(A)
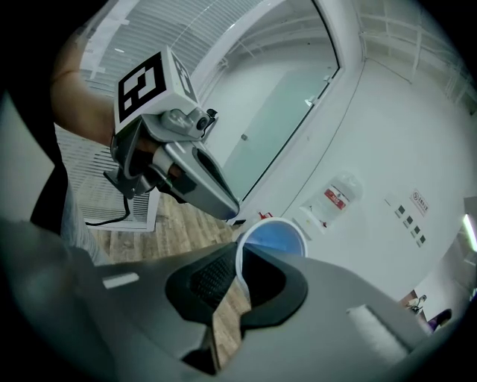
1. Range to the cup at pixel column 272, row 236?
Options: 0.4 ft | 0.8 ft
0.4 ft
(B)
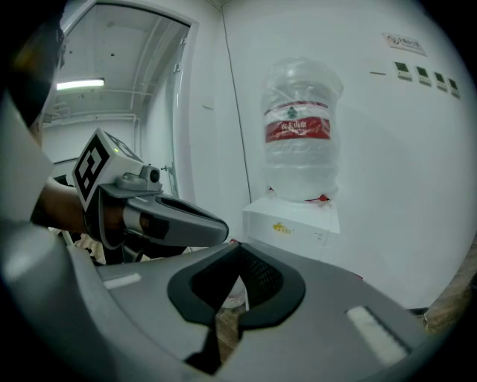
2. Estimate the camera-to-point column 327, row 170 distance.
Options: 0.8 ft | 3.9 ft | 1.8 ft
0.8 ft
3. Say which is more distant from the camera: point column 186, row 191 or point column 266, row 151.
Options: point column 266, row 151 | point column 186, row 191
point column 186, row 191
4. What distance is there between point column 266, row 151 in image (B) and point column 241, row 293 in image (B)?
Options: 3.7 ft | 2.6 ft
2.6 ft
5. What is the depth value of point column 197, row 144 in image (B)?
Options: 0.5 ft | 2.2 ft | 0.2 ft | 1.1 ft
2.2 ft
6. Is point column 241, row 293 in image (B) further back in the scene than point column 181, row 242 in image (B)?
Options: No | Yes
Yes
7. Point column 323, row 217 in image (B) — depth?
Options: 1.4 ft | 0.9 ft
0.9 ft
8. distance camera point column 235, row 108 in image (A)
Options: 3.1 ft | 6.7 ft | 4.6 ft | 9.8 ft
6.7 ft
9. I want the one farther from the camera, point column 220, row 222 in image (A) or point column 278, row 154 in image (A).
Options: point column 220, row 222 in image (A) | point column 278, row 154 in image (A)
point column 220, row 222 in image (A)
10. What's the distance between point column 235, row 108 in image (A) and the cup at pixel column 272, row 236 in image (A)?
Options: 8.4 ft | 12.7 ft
8.4 ft
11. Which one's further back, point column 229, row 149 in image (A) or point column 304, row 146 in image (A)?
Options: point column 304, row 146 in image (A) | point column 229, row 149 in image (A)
point column 229, row 149 in image (A)
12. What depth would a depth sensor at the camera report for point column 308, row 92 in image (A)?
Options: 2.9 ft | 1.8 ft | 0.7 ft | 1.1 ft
2.9 ft
